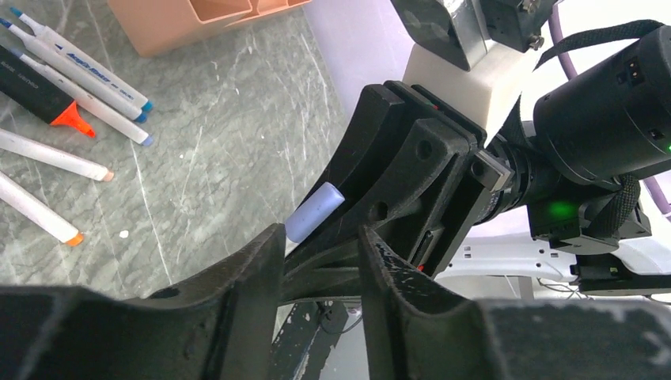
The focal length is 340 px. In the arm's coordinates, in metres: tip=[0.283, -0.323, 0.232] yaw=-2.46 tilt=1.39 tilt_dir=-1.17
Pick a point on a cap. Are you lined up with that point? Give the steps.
Cap: pixel (314, 212)
Spot straight below the gripper: (83, 265)
Offset right in the image ≈ 0.007 m
Offset up in the image ≈ 0.012 m
Image right, in the arm's axes = (cos(yaw), sin(yaw)) = (cos(-2.46), sin(-2.46)) = (-0.777, -0.630)
Image up, in the arm's axes = (-sin(yaw), cos(yaw)) = (0.630, -0.777)
Move = offset right · image right + offset up · image up = 0.007 · (-0.777, -0.630) + 0.012 · (0.630, -0.777) = (0.002, -0.014) m
New position = tip + move = (0.283, -0.323) + (0.002, -0.014) = (0.285, -0.337) m
Length of the move = √(0.002² + (-0.014)²) = 0.014 m
Lined up (within 0.02 m)? 0.014 < 0.02, so yes
